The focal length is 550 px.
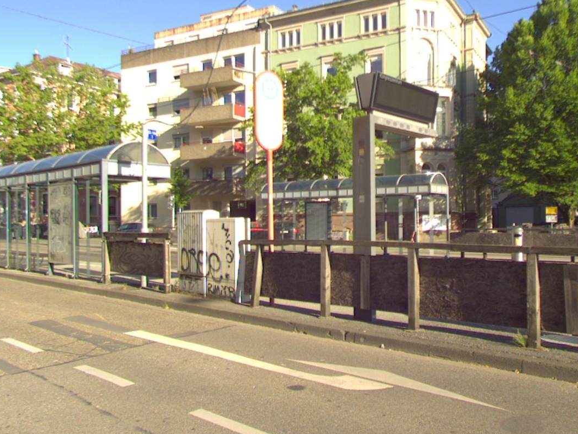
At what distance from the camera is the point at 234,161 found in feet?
139

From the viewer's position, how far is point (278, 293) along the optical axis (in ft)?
26.6

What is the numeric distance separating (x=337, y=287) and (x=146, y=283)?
16.5 ft

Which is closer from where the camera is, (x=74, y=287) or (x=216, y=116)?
(x=74, y=287)

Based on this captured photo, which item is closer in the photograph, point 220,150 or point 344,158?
point 344,158

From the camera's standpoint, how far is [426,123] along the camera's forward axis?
8.12 metres

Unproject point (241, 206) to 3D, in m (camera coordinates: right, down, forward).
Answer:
(-3.57, -0.81, 42.02)

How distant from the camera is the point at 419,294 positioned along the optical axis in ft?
20.7

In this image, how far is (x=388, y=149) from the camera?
1217 inches

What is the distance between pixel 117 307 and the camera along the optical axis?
31.1 feet

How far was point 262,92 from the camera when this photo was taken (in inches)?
328

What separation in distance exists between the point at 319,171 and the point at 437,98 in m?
24.6

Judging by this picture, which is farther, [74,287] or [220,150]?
[220,150]

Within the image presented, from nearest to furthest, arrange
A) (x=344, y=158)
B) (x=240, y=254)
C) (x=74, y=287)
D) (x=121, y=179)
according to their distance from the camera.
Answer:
(x=240, y=254), (x=74, y=287), (x=121, y=179), (x=344, y=158)

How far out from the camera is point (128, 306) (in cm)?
954

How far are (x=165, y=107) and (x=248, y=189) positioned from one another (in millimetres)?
10889

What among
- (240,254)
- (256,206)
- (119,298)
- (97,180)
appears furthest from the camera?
(256,206)

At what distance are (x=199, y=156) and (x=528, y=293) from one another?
1505 inches

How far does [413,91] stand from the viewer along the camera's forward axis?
7.70 meters

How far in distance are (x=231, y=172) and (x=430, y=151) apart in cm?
1599

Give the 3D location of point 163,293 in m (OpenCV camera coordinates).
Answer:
(-2.20, 1.32, 9.88)

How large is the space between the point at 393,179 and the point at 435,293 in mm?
29968

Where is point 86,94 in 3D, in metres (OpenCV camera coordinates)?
(-16.69, -9.88, 46.36)
